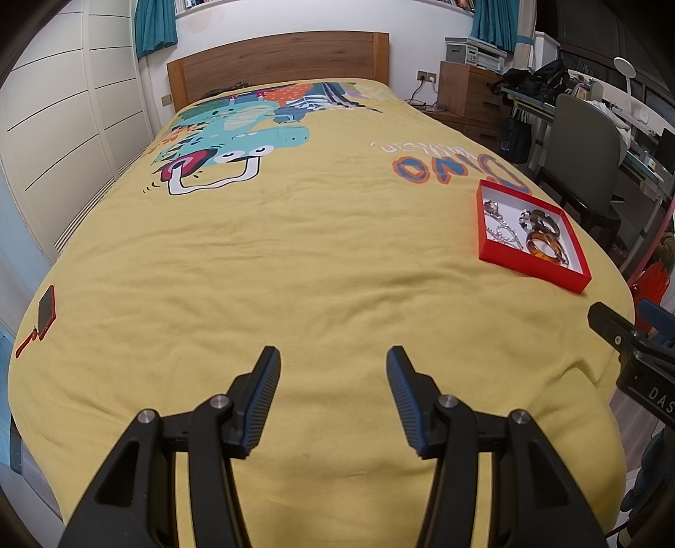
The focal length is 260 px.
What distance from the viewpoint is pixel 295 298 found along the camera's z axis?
293 millimetres

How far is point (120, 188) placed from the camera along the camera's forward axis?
0.612m

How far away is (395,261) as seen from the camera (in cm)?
32.0

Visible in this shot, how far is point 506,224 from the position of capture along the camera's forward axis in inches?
14.97

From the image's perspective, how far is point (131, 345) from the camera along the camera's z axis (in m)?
0.254

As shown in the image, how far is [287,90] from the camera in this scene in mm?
1148

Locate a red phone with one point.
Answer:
(47, 310)

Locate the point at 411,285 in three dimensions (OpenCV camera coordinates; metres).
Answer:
(0.091, 0.001, 0.296)

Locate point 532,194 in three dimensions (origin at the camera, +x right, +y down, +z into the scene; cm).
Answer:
(47.4, -21.4, 45.9)

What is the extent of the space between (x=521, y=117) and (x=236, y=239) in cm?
212.3

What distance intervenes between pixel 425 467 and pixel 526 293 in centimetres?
25.1

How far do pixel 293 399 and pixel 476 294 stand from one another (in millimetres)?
241

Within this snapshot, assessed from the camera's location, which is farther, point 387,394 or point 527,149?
point 527,149

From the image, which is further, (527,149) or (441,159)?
(527,149)

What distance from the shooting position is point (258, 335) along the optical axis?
26.8cm

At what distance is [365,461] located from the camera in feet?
0.573

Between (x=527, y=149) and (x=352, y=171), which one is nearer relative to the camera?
(x=352, y=171)

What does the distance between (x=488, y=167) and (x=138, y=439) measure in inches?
29.49
